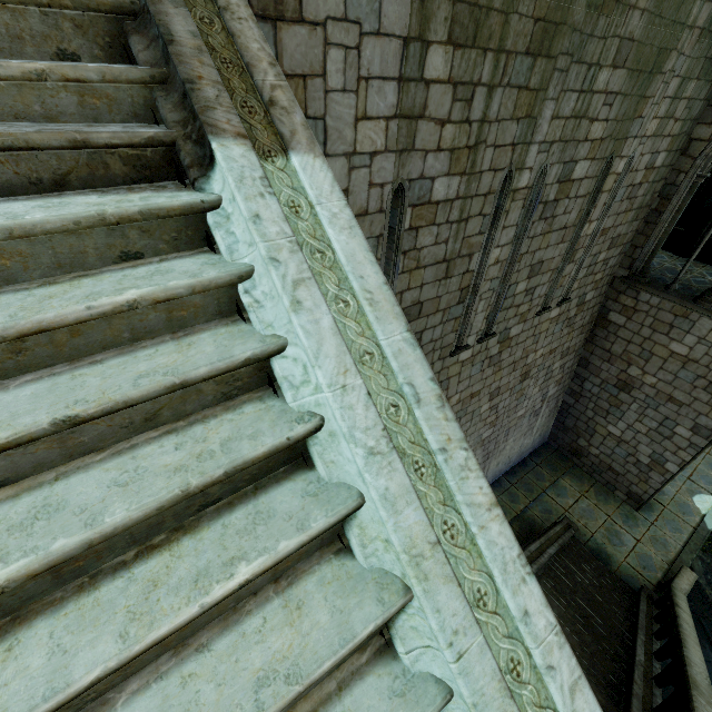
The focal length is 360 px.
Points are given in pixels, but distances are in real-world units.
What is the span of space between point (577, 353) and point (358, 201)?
11252 mm

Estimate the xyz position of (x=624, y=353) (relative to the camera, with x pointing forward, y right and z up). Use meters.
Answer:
(11.42, 8.62, 0.09)

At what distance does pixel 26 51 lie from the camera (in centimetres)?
170

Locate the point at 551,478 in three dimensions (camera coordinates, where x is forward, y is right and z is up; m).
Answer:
(13.53, 7.42, -4.67)

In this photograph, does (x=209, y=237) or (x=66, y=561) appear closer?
(x=66, y=561)

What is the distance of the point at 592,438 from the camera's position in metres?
13.3

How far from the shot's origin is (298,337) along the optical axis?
154 centimetres

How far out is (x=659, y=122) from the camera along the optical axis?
24.3 feet

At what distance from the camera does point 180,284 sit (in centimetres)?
150

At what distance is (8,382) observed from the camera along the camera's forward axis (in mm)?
1308

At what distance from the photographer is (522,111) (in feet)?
16.4

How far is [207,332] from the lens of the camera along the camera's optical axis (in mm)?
1610

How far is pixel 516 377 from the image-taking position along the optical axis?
33.7ft

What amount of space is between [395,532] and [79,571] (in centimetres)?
110

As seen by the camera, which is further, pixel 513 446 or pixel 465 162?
pixel 513 446

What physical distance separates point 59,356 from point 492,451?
40.3 feet

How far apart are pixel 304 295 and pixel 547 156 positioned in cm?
625

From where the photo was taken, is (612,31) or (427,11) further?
(612,31)

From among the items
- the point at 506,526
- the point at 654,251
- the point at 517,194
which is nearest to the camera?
the point at 506,526

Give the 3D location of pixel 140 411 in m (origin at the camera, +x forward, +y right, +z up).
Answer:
(1.38, -0.83, -0.21)

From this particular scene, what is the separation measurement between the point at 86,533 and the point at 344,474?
0.90 m

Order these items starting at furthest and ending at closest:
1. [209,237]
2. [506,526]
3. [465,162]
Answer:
[465,162] → [209,237] → [506,526]

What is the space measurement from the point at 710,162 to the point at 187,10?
39.5ft
